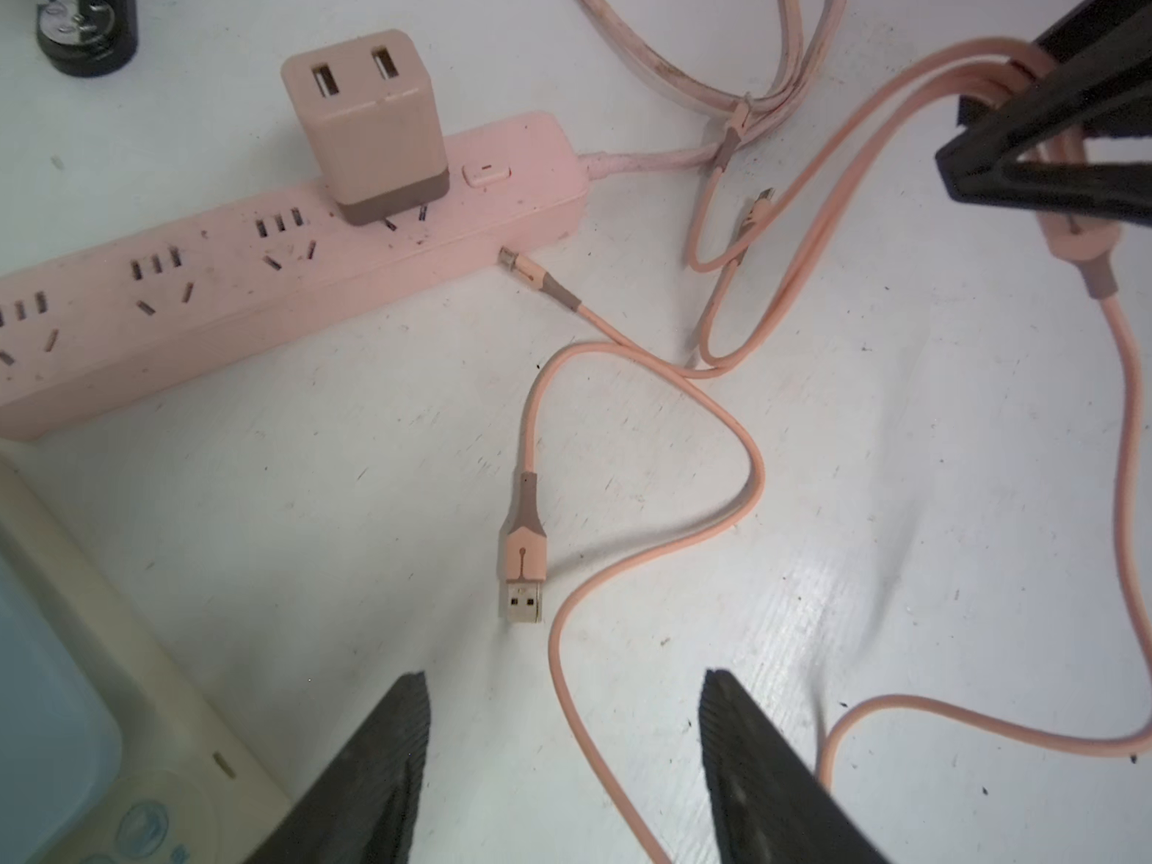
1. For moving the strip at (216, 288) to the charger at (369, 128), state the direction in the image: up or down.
up
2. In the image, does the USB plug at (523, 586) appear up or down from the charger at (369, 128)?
down
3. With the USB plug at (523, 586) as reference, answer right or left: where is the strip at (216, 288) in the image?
left
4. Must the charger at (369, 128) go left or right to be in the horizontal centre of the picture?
right
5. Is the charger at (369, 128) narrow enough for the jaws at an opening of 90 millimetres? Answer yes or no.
yes
